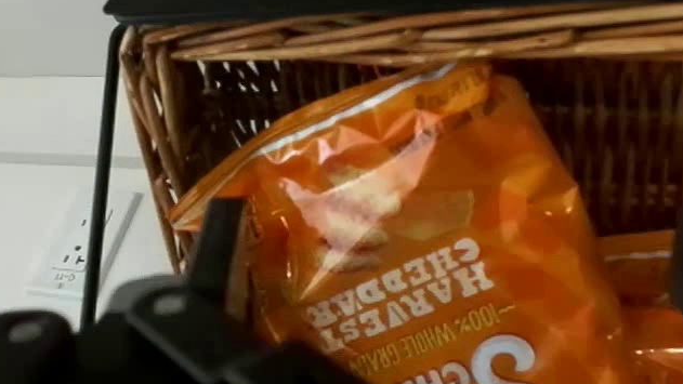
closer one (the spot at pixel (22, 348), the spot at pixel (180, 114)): spot at pixel (22, 348)
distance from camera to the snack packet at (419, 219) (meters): 0.250
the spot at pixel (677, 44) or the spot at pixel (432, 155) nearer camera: spot at pixel (677, 44)
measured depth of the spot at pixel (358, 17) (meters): 0.228
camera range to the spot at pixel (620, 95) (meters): 0.248
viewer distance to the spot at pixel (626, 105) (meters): 0.250
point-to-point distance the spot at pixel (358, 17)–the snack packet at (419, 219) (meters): 0.066
